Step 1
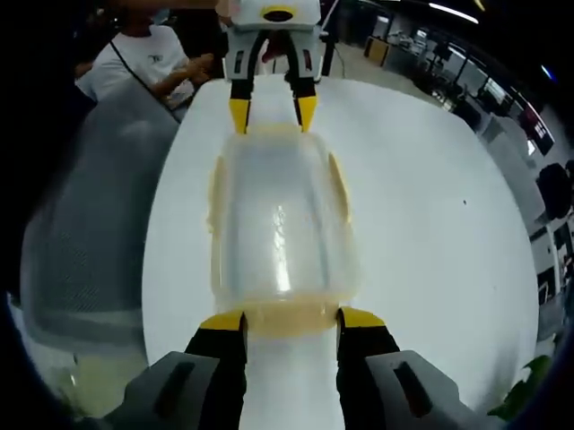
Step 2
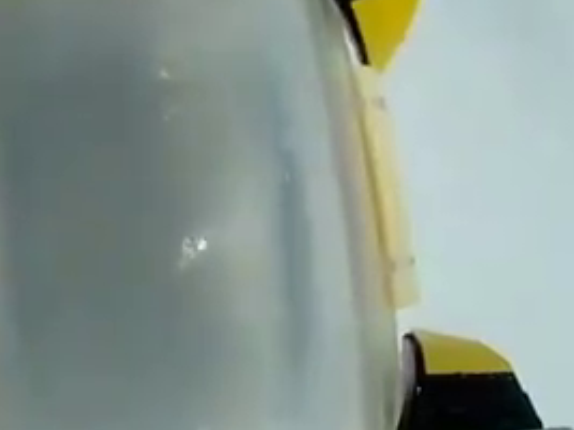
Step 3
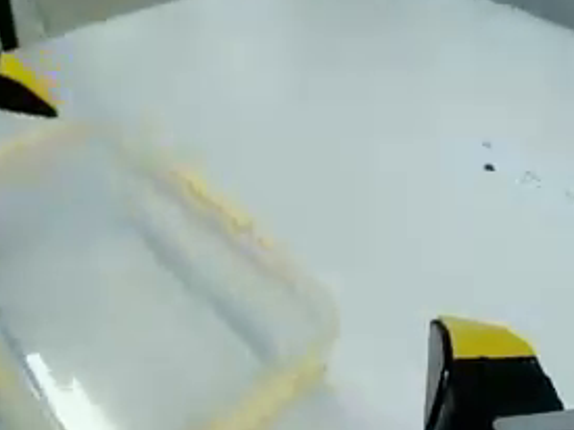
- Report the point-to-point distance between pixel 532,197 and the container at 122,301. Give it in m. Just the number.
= 0.305
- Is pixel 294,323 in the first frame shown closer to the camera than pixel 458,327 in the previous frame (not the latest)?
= Yes
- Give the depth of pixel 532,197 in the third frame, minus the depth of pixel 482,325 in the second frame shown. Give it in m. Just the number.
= 0.121
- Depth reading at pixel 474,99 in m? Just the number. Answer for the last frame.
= 0.432
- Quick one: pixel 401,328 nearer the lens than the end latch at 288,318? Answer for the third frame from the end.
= No
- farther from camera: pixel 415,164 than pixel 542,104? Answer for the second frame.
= No
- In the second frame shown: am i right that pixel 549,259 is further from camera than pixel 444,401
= Yes
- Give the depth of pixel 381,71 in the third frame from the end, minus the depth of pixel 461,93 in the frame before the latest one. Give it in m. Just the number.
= 2.451
